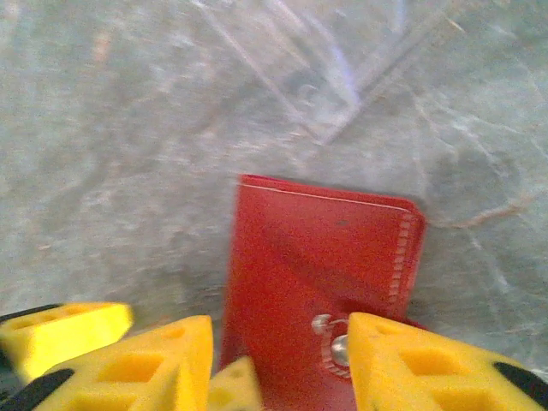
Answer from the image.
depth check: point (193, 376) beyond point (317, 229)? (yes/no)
no
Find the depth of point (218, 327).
6.7 in
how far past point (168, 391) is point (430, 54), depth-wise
2.3 in
